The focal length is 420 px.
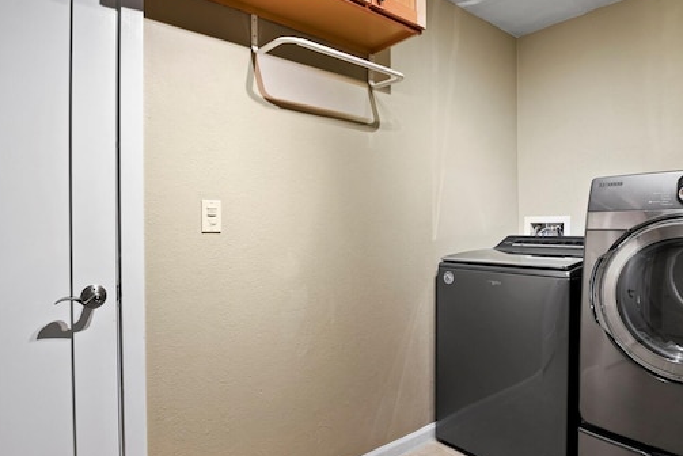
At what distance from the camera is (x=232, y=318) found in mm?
1602

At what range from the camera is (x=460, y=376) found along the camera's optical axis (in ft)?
6.98

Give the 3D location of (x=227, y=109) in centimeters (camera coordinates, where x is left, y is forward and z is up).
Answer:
(42, 158, 44)

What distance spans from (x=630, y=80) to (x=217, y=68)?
217cm

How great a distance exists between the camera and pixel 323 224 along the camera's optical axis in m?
1.85

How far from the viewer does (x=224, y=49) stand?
1.58 metres

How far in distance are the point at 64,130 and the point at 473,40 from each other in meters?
2.17

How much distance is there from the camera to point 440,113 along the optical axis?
231 cm

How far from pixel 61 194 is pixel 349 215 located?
1.08 meters

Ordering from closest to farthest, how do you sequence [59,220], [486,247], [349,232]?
1. [59,220]
2. [349,232]
3. [486,247]

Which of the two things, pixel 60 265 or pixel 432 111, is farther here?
pixel 432 111

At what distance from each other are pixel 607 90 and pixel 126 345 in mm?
2683

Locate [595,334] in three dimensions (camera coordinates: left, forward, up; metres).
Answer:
(-1.01, 1.63, -0.42)

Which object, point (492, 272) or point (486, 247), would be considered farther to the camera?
point (486, 247)

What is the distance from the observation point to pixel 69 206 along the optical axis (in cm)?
131

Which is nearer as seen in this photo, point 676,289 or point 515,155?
point 676,289

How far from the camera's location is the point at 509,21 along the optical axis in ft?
8.48

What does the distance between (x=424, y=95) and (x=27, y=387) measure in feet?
6.64

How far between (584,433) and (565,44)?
7.18 ft

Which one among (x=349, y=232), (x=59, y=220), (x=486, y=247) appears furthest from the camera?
(x=486, y=247)

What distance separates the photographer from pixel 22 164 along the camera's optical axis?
4.08ft

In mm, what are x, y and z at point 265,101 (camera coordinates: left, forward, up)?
(293, 1674, 495)

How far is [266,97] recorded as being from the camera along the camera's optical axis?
168cm
